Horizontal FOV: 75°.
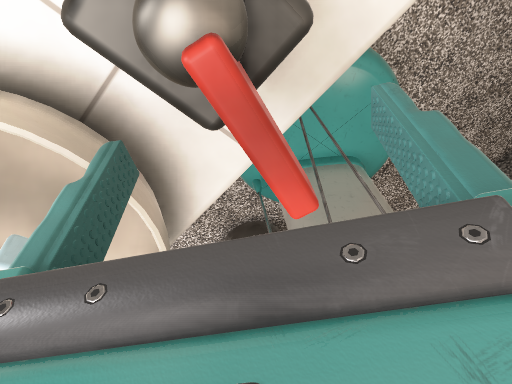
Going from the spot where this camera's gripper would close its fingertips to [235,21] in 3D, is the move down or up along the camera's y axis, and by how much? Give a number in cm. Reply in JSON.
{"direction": "up", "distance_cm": 4.7}

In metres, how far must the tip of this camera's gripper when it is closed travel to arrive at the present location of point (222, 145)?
0.17

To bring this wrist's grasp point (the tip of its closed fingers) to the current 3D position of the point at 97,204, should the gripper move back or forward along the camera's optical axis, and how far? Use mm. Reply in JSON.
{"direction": "back", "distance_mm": 27}

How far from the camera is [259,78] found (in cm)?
18.4

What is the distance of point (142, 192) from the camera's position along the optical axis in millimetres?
268

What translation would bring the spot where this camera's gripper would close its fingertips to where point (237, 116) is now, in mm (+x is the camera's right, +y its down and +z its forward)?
(-4, -9, 7)

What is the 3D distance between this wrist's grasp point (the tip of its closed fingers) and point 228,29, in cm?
4.4

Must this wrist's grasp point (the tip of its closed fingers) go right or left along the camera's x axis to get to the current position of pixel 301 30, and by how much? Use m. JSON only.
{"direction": "right", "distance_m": 0.028}

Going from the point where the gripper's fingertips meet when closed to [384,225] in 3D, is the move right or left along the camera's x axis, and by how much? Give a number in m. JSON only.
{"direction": "right", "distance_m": 0.029}

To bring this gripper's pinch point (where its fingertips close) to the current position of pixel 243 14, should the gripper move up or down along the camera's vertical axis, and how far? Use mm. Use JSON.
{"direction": "up", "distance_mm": 51}

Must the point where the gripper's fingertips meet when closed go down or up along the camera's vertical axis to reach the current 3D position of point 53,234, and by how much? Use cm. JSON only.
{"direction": "down", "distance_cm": 4.0}

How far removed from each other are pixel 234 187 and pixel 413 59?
2.447 feet

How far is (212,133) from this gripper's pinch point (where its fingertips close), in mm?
160

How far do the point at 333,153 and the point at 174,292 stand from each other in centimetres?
97.8

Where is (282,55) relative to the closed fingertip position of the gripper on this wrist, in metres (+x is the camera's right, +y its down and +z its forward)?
(0.019, -0.047, 0.028)

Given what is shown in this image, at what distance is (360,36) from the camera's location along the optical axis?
0.27m

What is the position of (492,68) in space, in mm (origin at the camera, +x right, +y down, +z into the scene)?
(798, -417, 1118)

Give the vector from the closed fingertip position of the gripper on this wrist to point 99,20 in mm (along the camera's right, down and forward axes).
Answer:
(-69, -54, 5)

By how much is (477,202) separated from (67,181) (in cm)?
32.4

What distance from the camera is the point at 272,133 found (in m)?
0.17
